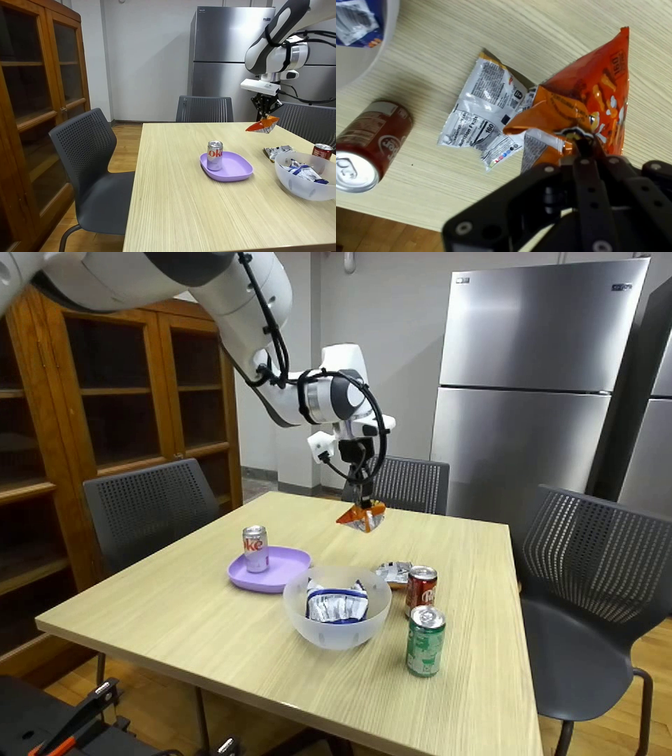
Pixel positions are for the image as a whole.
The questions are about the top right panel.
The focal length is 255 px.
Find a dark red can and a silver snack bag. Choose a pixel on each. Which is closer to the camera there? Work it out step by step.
Dark red can: at (368, 140), depth: about 25.1 cm
Silver snack bag: at (487, 98), depth: about 30.6 cm
Depths: 25.1 < 30.6
Answer: dark red can
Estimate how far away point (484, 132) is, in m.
0.32
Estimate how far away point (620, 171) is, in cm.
11.5
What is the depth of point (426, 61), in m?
0.30
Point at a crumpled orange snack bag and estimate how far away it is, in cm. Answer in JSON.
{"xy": [608, 91], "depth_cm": 16.2}
